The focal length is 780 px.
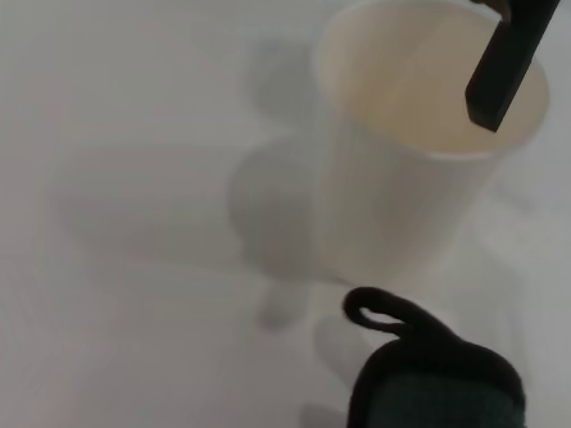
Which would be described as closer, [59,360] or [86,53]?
[59,360]

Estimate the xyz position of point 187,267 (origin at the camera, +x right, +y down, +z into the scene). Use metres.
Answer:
(-0.034, 0.018, 0.270)

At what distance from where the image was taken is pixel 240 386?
0.244m

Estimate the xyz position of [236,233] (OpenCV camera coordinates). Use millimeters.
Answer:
(-18, 7, 283)

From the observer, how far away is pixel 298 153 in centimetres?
31.2

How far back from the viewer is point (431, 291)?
0.277 m

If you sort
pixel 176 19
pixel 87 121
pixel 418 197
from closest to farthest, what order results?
pixel 418 197 < pixel 87 121 < pixel 176 19

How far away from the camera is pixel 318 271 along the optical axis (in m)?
0.277

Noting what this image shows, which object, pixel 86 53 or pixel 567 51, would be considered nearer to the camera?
pixel 86 53

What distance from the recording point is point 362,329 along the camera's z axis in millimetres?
263

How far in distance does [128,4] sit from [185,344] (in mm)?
175

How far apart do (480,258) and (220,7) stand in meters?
0.168

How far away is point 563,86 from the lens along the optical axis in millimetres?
360

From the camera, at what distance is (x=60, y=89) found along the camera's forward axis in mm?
317

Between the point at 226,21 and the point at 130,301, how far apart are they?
155mm

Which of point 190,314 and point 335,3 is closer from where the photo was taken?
point 190,314

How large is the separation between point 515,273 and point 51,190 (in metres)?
0.171

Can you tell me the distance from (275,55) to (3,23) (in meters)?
0.114

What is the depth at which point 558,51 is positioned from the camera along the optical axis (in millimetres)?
377

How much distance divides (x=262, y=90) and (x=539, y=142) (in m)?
0.120

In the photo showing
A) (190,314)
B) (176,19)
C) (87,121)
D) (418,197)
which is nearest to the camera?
(418,197)

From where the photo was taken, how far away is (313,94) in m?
0.335

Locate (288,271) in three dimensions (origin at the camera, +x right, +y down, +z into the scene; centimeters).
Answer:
(0.1, 2.0, 27.5)
